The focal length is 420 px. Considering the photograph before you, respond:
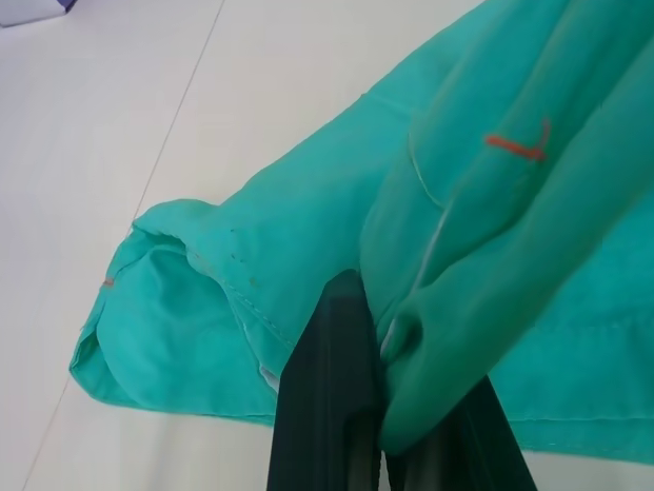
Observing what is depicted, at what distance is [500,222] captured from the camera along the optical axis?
7.6cm

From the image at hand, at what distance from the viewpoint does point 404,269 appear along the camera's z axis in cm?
7.5

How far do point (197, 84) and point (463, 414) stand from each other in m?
0.241

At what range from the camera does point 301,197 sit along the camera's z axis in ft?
0.392

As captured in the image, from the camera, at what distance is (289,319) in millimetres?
106

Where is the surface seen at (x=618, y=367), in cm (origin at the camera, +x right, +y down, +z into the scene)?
(7.5, 3.1, 10.6)

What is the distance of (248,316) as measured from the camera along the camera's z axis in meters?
0.116

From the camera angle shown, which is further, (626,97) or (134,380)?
(134,380)

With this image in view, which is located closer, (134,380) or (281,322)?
(281,322)

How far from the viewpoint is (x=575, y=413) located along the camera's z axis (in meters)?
0.107

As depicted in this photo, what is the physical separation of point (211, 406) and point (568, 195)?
123 mm

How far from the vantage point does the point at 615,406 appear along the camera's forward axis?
0.344 ft

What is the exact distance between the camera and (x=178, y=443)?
14.9 centimetres

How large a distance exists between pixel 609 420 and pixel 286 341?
0.279ft

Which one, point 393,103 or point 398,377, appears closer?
point 398,377

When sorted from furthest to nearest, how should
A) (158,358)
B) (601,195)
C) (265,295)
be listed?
(158,358) > (265,295) > (601,195)

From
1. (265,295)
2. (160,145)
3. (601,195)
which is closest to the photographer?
(601,195)

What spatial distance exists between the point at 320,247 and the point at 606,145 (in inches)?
2.63

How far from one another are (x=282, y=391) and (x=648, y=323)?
0.100 m

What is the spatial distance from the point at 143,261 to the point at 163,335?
3.0cm

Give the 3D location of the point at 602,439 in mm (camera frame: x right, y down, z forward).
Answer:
(71, 50, 106)

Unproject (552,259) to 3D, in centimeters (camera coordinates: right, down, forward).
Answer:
(4.2, 0.3, 7.8)

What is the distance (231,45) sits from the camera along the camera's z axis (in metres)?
0.253
